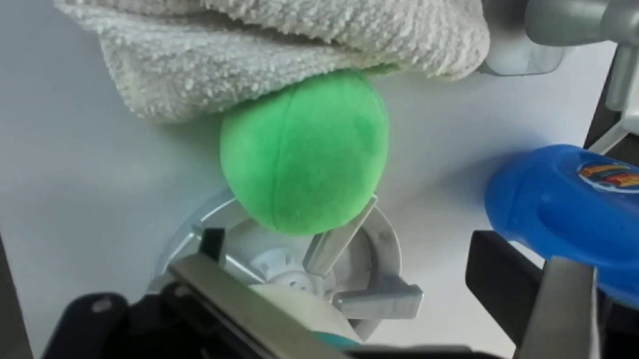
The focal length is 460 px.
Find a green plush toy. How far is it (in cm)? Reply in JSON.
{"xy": [303, 137], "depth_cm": 14.9}
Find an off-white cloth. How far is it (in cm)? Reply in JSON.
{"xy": [218, 26], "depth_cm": 14.3}
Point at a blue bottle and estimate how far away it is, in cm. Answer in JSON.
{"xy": [571, 199], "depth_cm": 20.2}
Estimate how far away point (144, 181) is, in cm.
19.6
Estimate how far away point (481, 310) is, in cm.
29.3
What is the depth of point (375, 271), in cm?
24.3
